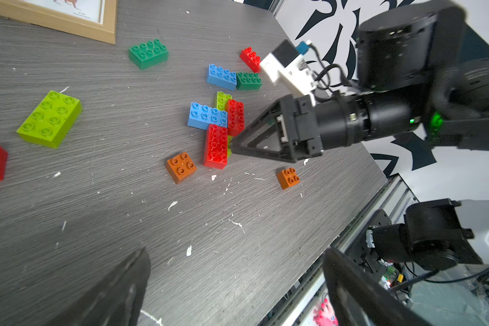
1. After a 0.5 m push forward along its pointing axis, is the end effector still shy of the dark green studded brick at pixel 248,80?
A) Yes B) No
B
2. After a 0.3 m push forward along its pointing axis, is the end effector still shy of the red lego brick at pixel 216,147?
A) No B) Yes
A
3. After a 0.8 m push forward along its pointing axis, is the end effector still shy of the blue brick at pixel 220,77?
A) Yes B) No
B
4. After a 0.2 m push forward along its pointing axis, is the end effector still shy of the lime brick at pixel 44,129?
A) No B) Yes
A
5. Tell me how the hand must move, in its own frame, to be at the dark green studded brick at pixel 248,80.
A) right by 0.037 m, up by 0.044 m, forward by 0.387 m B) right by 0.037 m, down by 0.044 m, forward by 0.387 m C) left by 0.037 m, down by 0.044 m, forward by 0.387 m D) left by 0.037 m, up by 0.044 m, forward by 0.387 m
A
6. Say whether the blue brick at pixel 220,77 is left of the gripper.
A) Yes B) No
A
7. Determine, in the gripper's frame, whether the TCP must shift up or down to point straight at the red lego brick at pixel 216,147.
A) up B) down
B
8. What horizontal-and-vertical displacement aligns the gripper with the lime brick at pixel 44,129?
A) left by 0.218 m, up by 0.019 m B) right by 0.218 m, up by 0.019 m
A
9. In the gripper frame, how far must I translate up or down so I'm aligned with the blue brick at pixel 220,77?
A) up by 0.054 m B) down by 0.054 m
A
